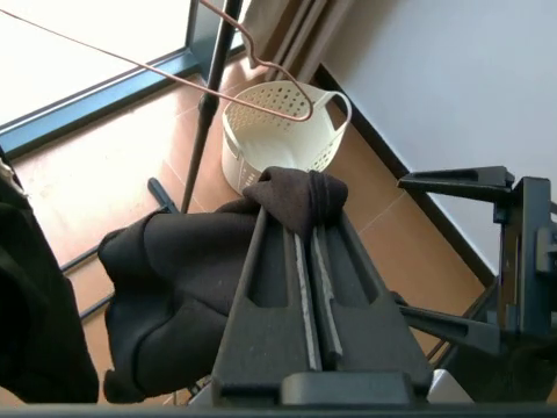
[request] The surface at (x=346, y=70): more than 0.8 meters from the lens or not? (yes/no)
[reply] Yes.
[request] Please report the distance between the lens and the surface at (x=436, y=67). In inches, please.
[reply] Roughly 54 inches.
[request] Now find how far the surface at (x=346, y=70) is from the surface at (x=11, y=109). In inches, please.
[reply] It comes to 52 inches.
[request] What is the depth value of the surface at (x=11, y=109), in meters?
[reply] Looks like 1.31 meters.
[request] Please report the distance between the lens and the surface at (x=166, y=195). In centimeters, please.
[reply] Around 140 centimeters.
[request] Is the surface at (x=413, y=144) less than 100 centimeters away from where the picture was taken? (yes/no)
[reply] No.
